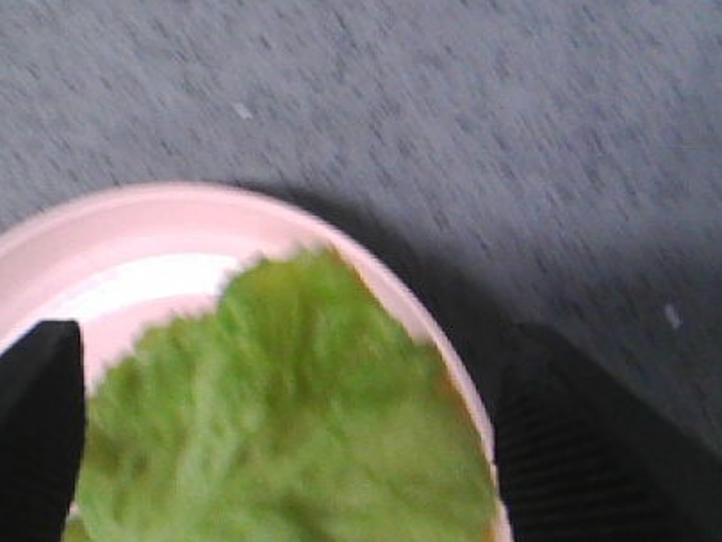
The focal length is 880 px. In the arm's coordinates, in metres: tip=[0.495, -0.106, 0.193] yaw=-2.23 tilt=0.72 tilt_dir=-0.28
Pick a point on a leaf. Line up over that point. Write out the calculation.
Leaf: at (284, 469)
Spot straight below the gripper: (421, 411)
Error right in the image: about -0.035 m
Error up in the image: about -0.015 m
Image right, in the arm's axes = (cos(yaw), sin(yaw)) = (cos(-2.23), sin(-2.23)) = (-0.612, -0.790)
Image up, in the arm's axes = (-sin(yaw), cos(yaw)) = (0.790, -0.612)
Move = error right * image right + error up * image up = -0.035 * (-0.612, -0.790) + (-0.015) * (0.790, -0.612) = (0.010, 0.037) m
New position = tip + move = (0.495, -0.106) + (0.010, 0.037) = (0.505, -0.069) m
Distance to move = sqrt(0.010^2 + 0.037^2) = 0.038 m
Lined up already (within 0.02 m)? 0.038 >= 0.02, so no
